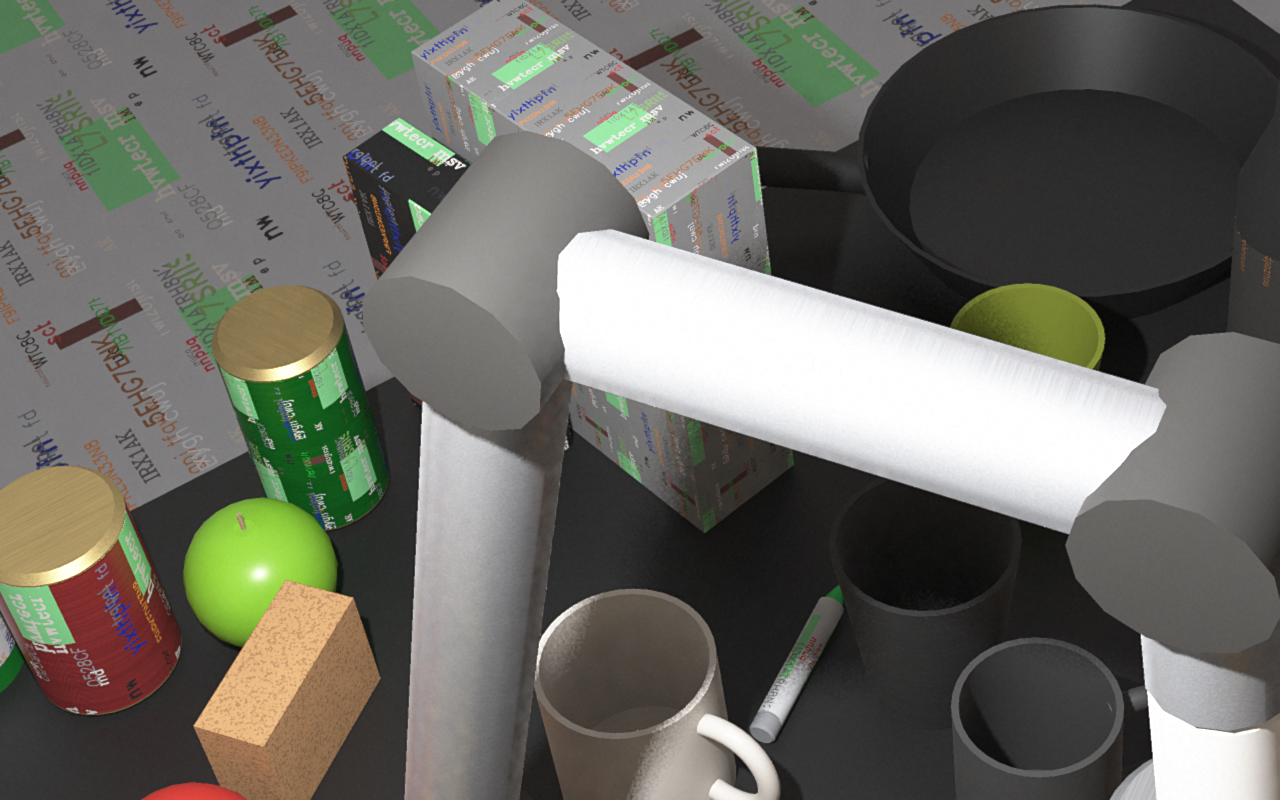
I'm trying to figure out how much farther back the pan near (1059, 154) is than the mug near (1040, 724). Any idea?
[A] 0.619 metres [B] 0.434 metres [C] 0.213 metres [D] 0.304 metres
D
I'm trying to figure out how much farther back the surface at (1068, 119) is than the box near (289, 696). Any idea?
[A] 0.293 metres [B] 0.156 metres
A
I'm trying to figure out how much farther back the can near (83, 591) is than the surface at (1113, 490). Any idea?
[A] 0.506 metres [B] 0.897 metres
A
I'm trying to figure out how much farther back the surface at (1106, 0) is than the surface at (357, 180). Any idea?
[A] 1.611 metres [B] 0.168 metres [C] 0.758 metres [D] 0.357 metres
A
